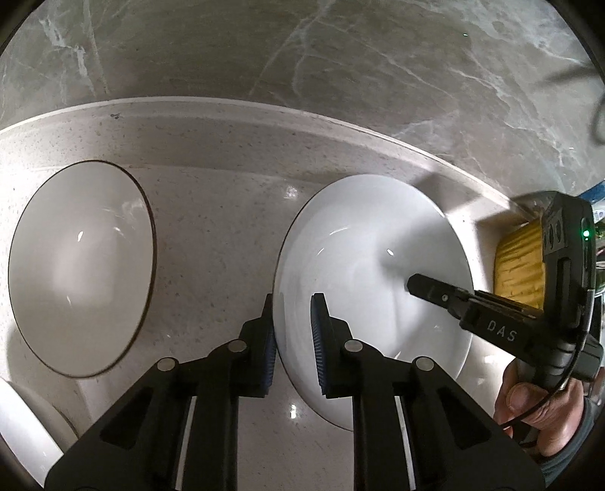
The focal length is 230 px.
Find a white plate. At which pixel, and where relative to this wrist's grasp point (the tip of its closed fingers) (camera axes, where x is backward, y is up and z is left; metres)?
[377,271], offset (-0.050, 0.012, -0.065)

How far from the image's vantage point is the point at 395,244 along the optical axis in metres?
0.181

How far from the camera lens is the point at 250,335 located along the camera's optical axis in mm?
87

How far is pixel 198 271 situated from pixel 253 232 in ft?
0.206

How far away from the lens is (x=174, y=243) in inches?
7.49

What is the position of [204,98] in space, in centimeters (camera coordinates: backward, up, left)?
(-13.9, 10.8, 6.9)

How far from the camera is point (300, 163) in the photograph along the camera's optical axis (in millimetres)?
206

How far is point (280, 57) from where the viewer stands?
112 millimetres

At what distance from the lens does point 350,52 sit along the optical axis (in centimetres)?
10.5

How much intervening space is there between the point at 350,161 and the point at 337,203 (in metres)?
0.074

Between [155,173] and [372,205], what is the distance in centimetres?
20.3

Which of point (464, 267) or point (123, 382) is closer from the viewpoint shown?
point (123, 382)

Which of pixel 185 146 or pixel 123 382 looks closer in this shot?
pixel 123 382

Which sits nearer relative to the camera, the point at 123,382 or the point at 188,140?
the point at 123,382

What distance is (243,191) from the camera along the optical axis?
0.715ft

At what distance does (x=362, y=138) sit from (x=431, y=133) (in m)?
0.065

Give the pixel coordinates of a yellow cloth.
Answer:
[518,265]

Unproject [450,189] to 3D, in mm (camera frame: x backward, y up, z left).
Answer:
(-236, 66, -188)

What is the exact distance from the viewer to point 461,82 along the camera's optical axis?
0.347 ft

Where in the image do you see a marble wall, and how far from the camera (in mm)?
(302, 48), 105 mm
